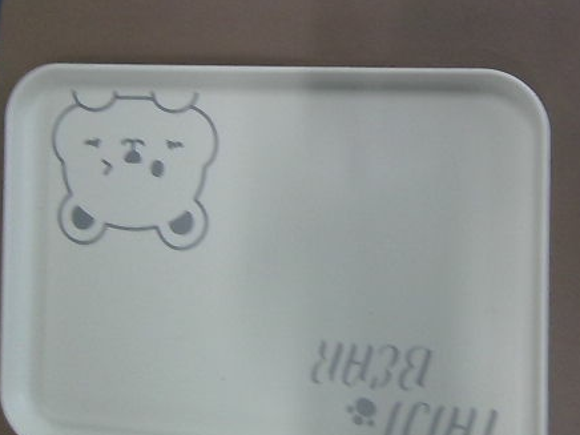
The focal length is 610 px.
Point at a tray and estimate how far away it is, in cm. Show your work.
Location: (266, 265)
Edges: (3, 263), (546, 270)
Size in the image = sqrt((546 - 3)^2 + (270 - 263)^2) = 543 px
True size ≈ 31.3 cm
Distance = focal length * true size / size in the image = 610 * 31.3 / 543 = 35.2 cm
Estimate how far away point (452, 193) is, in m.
0.333
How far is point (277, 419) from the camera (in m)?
0.344
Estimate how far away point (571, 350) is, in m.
0.324
